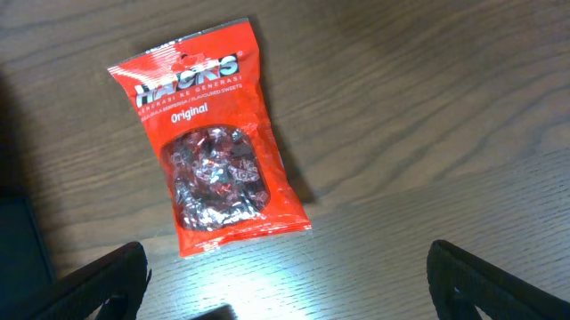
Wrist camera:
What's the approach distance from the fingertips to the red bag @ (189,81)? 15.4cm more.
Gripper-to-red bag @ (189,81) alignment offset, please. Jog 7.2cm left and 3.3cm up.
